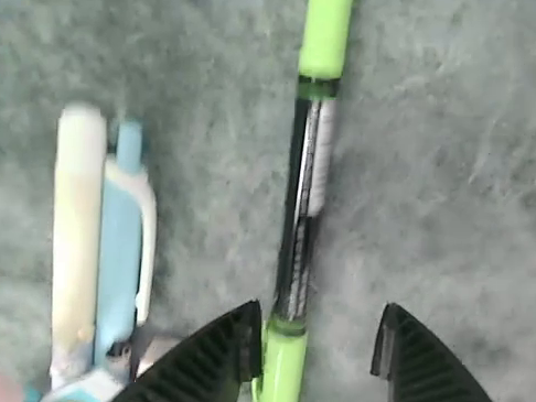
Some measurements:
Prompt: Trimming a strip off just one side edge, which side, left or right, would you crop to cut out the green pen at pixel (x=276, y=390) but keep the blue pen at pixel (x=129, y=216)?
Response: Right

Prompt: Suppose a haze effect is added that grows stronger toward the bottom of the picture; which of the blue pen at pixel (x=129, y=216) or the green pen at pixel (x=276, y=390) looks hazier?
Response: The green pen

Prompt: If the blue pen at pixel (x=129, y=216) tows the green pen at pixel (x=276, y=390) behind it, which way is the pair heading in the image, left or right?
Response: Left

Prompt: Cropping away the upper part of the picture bit by bit, which of the blue pen at pixel (x=129, y=216) or the green pen at pixel (x=276, y=390) is the last to remain?
Response: The green pen

